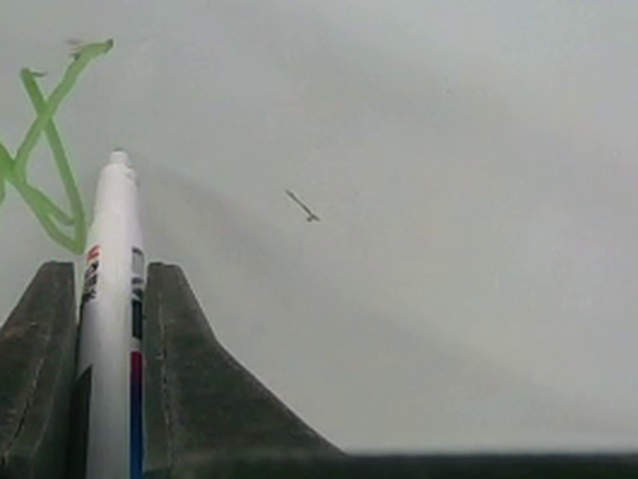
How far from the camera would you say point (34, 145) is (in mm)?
197

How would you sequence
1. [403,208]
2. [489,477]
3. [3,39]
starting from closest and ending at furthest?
[489,477], [3,39], [403,208]

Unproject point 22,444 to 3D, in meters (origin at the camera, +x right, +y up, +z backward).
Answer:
(-0.026, -0.018, -0.082)

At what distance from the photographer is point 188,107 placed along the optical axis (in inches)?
7.76

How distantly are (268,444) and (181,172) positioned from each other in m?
0.127

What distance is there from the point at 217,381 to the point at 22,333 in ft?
0.093

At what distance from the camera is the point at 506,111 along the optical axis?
206 millimetres

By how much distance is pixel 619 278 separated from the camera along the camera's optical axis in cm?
22.8

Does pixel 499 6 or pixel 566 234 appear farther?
pixel 566 234

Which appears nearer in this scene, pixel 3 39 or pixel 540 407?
pixel 3 39

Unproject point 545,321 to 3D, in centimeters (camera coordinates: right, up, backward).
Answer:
(5.1, -1.8, -23.2)

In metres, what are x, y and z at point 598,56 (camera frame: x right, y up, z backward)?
(0.056, 0.038, -0.202)

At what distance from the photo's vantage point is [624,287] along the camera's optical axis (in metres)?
0.229

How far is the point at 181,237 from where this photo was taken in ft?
0.692

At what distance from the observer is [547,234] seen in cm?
22.1

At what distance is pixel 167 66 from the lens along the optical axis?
19.3 cm

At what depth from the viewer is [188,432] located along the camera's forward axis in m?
0.085

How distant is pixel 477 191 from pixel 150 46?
7.8cm

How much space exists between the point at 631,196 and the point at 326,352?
0.249ft

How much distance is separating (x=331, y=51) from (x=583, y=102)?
5.4cm

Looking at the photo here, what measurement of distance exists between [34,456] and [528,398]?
17.8 cm

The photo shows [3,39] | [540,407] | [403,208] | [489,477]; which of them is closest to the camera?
[489,477]
